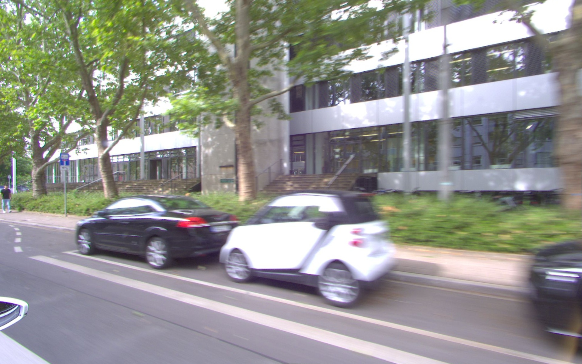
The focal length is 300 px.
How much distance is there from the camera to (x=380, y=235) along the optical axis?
448 cm

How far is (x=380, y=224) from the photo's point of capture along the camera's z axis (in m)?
4.52

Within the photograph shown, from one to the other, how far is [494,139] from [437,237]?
22058mm

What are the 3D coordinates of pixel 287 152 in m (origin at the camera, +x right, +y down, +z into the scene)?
(-0.28, -2.21, 19.42)

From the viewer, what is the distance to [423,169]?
64.6ft

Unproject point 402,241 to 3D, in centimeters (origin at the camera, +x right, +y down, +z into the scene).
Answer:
(270, 127, 723)

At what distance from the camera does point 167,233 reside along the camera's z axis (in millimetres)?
5805

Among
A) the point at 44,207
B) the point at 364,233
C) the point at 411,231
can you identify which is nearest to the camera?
the point at 364,233

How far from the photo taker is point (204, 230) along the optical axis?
19.4 ft

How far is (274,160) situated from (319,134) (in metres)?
5.65

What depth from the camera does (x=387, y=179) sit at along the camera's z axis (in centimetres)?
1989

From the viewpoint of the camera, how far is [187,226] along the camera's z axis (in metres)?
5.67

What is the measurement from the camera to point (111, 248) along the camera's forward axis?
684 centimetres

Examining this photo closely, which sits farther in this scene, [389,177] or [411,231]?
[389,177]

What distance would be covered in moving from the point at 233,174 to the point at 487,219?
16163 millimetres

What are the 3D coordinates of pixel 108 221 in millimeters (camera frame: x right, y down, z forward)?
(-4148, 748, 6738)

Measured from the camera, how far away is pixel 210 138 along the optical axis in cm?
2164

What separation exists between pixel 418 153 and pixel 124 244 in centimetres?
1765

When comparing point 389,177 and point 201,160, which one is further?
point 201,160

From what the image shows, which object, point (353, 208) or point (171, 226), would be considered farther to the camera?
point (171, 226)

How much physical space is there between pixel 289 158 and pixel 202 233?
1402 centimetres

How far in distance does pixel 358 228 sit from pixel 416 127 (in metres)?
18.1

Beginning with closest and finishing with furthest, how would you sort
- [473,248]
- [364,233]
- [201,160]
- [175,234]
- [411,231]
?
1. [364,233]
2. [175,234]
3. [473,248]
4. [411,231]
5. [201,160]
